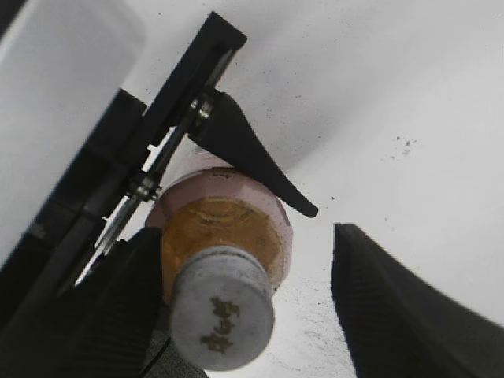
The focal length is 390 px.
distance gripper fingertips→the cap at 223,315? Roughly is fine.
Roughly 1 in
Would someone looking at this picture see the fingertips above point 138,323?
Yes
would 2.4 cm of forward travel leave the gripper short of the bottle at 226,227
No
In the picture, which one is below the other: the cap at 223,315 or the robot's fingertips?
The cap at 223,315
